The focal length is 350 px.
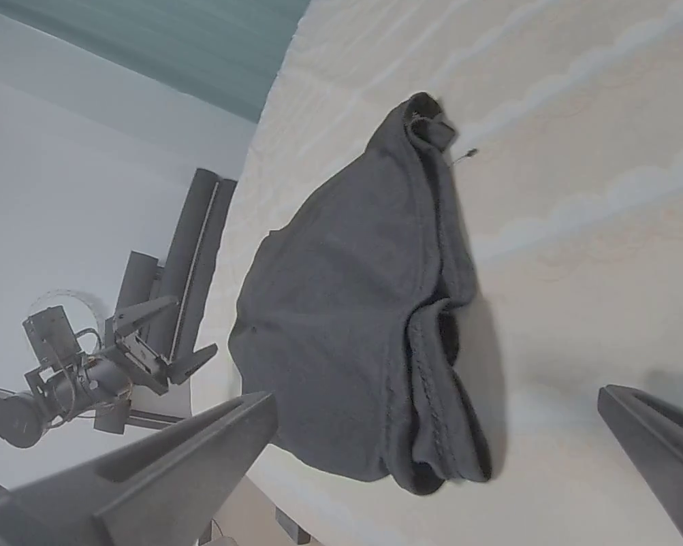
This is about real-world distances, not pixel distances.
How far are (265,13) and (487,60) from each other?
6.284 ft

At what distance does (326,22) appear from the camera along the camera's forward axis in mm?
710

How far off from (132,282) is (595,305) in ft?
7.441

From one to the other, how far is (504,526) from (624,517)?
0.162 feet

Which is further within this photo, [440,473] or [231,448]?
[440,473]

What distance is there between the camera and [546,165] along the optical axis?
0.139 metres

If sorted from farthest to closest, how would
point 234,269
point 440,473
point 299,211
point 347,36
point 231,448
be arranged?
1. point 234,269
2. point 347,36
3. point 299,211
4. point 440,473
5. point 231,448

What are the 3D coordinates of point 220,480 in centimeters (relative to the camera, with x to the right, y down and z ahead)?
(-3.0, 4.9, 7.9)

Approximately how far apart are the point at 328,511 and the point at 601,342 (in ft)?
0.698

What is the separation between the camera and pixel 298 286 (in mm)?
308

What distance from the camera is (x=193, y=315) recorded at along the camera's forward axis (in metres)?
2.053

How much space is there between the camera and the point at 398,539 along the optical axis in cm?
16.5

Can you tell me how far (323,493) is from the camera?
9.36 inches

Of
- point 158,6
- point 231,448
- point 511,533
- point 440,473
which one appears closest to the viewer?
point 231,448

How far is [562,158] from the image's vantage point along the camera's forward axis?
0.132m

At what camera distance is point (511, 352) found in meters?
0.137

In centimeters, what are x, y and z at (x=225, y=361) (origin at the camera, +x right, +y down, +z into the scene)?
(-18.5, 13.9, 56.2)

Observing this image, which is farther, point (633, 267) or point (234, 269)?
point (234, 269)

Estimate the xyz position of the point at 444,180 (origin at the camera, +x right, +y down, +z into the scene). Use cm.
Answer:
(5.8, -5.3, 19.3)

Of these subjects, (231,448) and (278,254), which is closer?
(231,448)

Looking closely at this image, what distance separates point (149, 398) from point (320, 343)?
2346 millimetres

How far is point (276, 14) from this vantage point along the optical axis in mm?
1587

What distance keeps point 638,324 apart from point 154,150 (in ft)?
8.117
